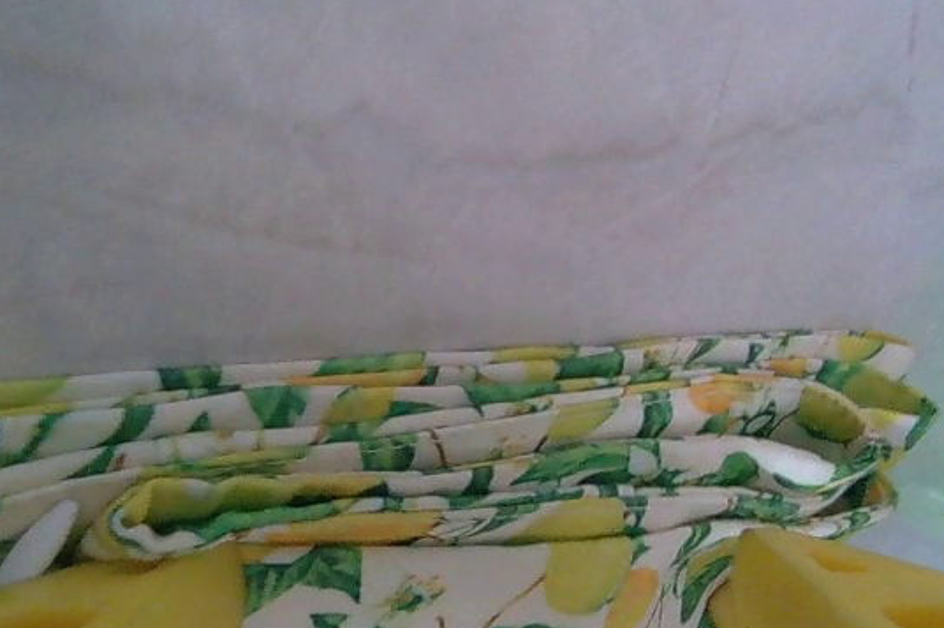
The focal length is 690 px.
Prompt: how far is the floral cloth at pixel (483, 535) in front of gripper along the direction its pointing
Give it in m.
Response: Approx. 0.011 m

